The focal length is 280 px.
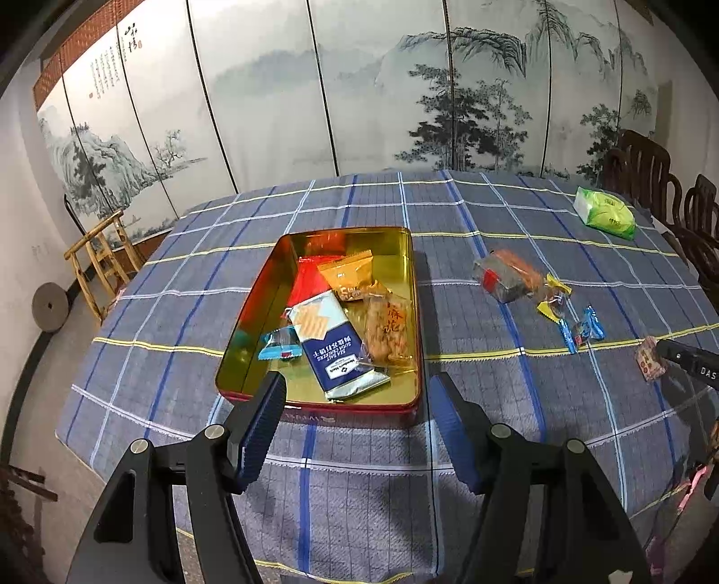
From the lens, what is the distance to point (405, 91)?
31.79 inches

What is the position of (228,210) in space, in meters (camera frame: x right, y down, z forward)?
(-0.312, -0.229, 0.590)

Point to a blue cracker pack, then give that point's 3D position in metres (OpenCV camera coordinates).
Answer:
(333,346), at (-0.024, 0.039, 0.261)

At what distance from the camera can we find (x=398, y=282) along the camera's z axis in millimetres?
341

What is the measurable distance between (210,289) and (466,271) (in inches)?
14.63

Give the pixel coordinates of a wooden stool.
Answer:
(104, 256)

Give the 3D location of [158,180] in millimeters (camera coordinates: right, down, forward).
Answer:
(-1095, -684, 1111)

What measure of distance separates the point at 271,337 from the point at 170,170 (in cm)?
140.4

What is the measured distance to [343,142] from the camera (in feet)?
3.26

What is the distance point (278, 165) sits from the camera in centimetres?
107.0

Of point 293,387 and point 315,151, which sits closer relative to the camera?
point 293,387

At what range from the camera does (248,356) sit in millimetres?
271

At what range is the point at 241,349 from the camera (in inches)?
10.28

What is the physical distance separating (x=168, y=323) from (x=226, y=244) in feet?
0.64

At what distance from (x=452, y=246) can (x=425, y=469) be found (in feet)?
0.99

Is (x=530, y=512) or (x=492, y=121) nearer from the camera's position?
(x=530, y=512)

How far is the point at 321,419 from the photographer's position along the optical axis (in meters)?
0.21

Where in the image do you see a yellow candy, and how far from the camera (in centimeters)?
(555, 299), 26.5 centimeters

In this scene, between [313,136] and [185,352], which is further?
[313,136]

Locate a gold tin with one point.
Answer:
[411,288]

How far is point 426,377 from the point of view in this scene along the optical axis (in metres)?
0.25
